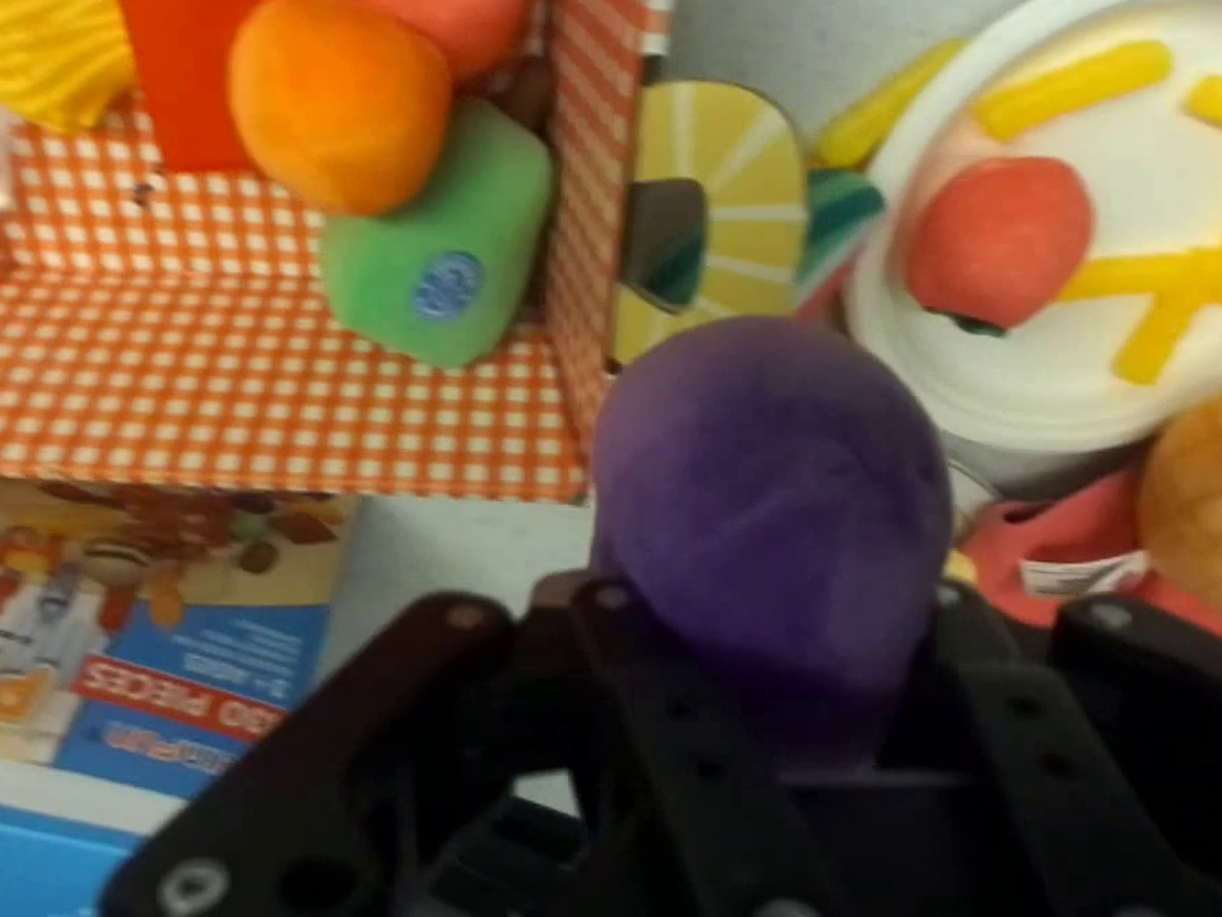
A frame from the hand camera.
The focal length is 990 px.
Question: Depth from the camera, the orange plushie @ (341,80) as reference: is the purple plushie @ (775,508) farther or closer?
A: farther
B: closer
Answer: B

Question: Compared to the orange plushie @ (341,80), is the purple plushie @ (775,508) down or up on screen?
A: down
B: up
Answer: A

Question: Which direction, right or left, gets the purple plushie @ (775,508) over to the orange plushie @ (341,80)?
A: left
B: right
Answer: A

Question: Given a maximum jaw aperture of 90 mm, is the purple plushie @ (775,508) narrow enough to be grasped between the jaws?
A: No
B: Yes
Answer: B

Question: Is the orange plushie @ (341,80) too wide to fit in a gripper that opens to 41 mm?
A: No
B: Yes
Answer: B

